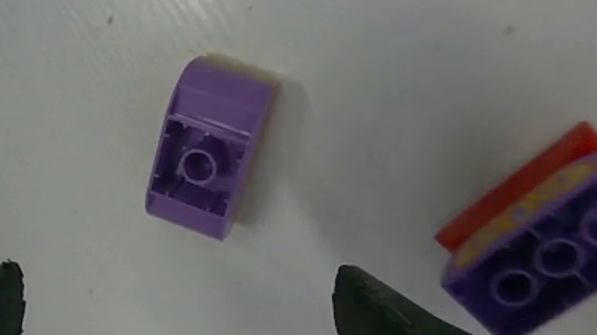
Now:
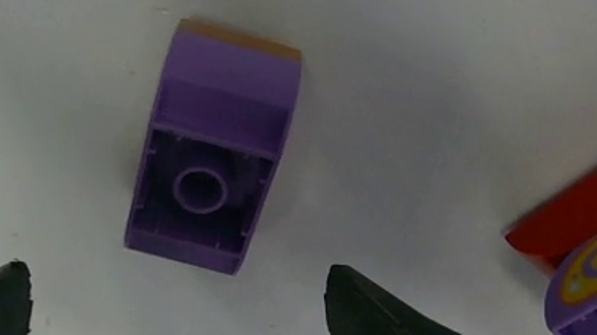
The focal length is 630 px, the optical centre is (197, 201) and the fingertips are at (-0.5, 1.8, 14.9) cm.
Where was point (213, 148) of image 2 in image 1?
[208, 137]
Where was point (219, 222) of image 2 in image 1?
[210, 191]
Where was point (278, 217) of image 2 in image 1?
[259, 200]
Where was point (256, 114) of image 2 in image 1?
[238, 113]
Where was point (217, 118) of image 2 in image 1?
[211, 115]
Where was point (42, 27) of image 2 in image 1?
[108, 59]
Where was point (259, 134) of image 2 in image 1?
[238, 127]
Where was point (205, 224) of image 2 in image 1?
[200, 192]
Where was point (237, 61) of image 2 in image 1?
[229, 80]
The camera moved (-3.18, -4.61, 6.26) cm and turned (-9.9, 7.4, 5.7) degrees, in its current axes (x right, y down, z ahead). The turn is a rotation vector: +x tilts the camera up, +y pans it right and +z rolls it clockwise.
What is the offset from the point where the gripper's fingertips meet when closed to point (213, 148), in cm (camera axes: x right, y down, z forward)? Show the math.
Same point in image 1: (208, 137)
Lens distortion: small
Without the rotation = (208, 137) rotated by (9.9, -7.4, -5.7) degrees = (113, 26)
Disparity in y = 26 - 148 = -122 px
Pixels from centre = 26 - 201 = -175 px
Depth = (focal length · move down - pixels from centre · move ahead) / disparity = (630 · (-4.61) - (-175) · 6.26) / (-122) = (-2904.3 - (-1095.5)) / (-122) = -1808.8 / (-122) = 14.8 cm
Right of the camera = (x - centre x) · depth / focal length = (213 - 197) · 14.8 / 630 = 0.4 cm
Down from the camera = (y - centre y) · depth / focal length = (148 - 201) · 14.8 / 630 = -1.2 cm
Offset = (right, down, depth) - fingertips = (0.4, -1.2, 14.8) - (-0.5, 1.8, 14.9) = (0.9, -3.0, -0.1) cm
Would the fingertips close on that exact spot? no
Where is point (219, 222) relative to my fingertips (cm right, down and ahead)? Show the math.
Same point in image 1: (210, 191)
Lens distortion: small
Without the rotation = (210, 191) rotated by (9.9, -7.4, -5.7) degrees = (121, 83)
Disparity in y = 83 - 222 = -139 px
Pixels from centre = 83 - 201 = -118 px
Depth = (focal length · move down - pixels from centre · move ahead) / disparity = (630 · (-4.61) - (-118) · 6.26) / (-139) = (-2904.3 - (-738.68)) / (-139) = -2165.62 / (-139) = 15.6 cm
Right of the camera = (x - centre x) · depth / focal length = (219 - 197) · 15.6 / 630 = 0.5 cm
Down from the camera = (y - centre y) · depth / focal length = (222 - 201) · 15.6 / 630 = 0.5 cm
Offset = (right, down, depth) - fingertips = (0.5, 0.5, 15.6) - (-0.5, 1.8, 14.9) = (1.0, -1.3, 0.7) cm
Would the fingertips close on that exact spot? maybe
